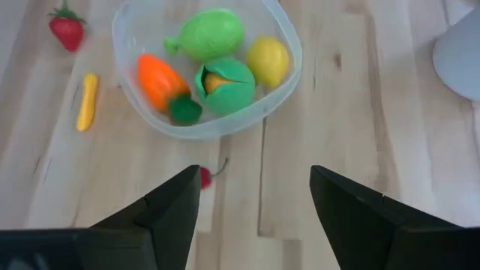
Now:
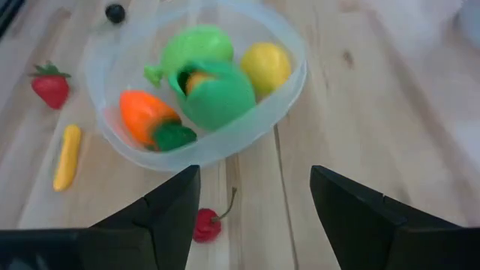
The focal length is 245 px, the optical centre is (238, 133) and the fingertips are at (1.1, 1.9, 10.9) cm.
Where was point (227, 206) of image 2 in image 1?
[217, 168]
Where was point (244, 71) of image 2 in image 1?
[249, 61]
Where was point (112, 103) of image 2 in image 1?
[131, 62]
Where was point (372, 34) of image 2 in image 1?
[363, 41]
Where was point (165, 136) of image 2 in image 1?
[178, 109]
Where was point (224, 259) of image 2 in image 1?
[211, 201]
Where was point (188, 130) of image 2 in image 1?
[196, 105]
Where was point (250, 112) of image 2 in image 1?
[250, 106]
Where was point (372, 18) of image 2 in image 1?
[368, 24]
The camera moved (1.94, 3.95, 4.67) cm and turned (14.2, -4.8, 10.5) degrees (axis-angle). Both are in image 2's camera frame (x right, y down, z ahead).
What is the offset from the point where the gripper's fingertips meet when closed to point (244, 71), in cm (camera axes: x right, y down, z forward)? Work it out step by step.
In image 1: (249, 61)
Lens distortion: small
Without the rotation = (249, 61) rotated by (-14.2, 4.8, -10.5) degrees = (261, 121)
Parallax in y = 121 - 71 = 50 px
Pixels from centre = 121 - 133 = -12 px
Depth = (focal length · move down - pixels from centre · move ahead) / parallax = (245 · 3.95 - (-12) · 4.67) / 50 = (967.75 - (-56.04)) / 50 = 1023.79 / 50 = 20.5 cm
Right of the camera = (x - centre x) · depth / focal length = (244 - 238) · 20.5 / 245 = 0.5 cm
Down from the camera = (y - centre y) · depth / focal length = (71 - 133) · 20.5 / 245 = -5.2 cm
From the fingertips = (right, down, depth) - fingertips = (0.5, -5.2, 20.5) - (1.1, 1.9, 10.9) = (-0.6, -7.1, 9.6) cm
Between the fingers? no
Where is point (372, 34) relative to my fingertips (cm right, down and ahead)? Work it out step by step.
In image 1: (363, 41)
Lens distortion: small
Without the rotation = (363, 41) rotated by (-14.2, 4.8, -10.5) degrees = (367, 81)
Parallax in y = 81 - 34 = 47 px
Pixels from centre = 81 - 133 = -52 px
Depth = (focal length · move down - pixels from centre · move ahead) / parallax = (245 · 3.95 - (-52) · 4.67) / 47 = (967.75 - (-242.84)) / 47 = 1210.59 / 47 = 25.8 cm
Right of the camera ≈ 14.3 cm
Down from the camera ≈ -10.6 cm
From the fingertips = (right, down, depth) - fingertips = (14.3, -10.6, 25.8) - (1.1, 1.9, 10.9) = (13.2, -12.5, 14.9) cm
Between the fingers? no
